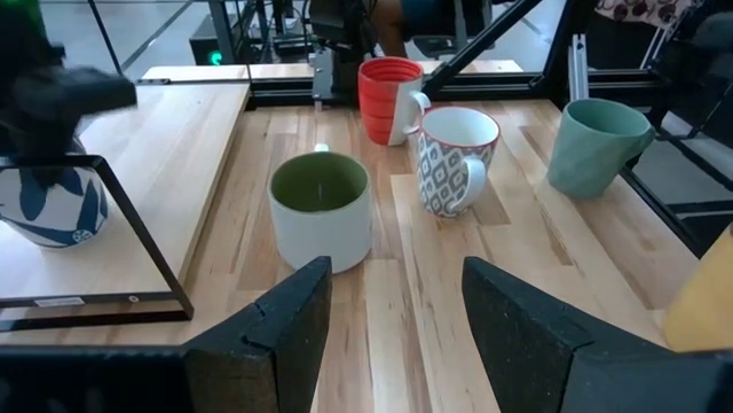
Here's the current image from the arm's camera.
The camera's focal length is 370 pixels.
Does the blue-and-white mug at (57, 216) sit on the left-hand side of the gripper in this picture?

yep

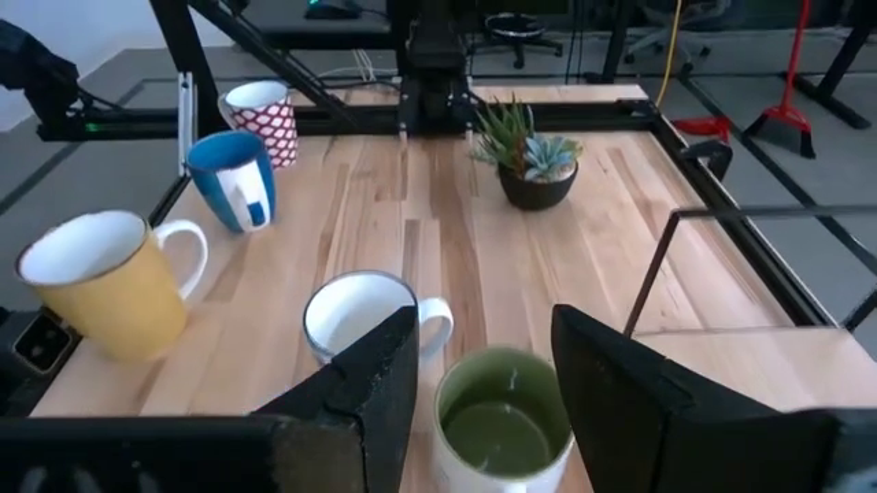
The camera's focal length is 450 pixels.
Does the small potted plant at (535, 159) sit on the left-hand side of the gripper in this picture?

nope

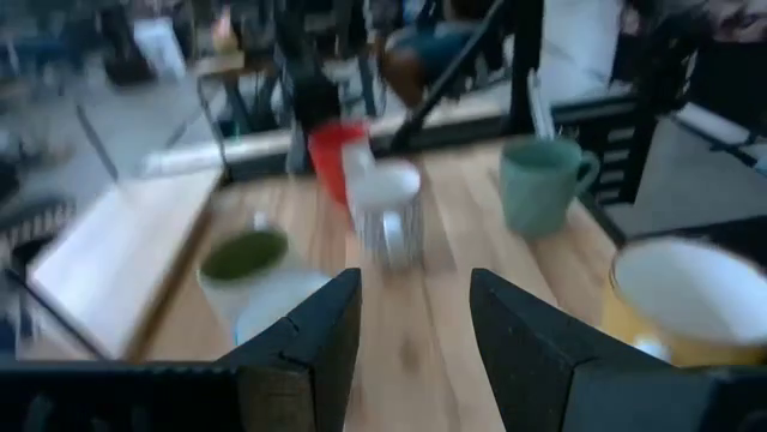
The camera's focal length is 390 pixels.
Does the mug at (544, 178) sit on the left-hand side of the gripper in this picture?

nope

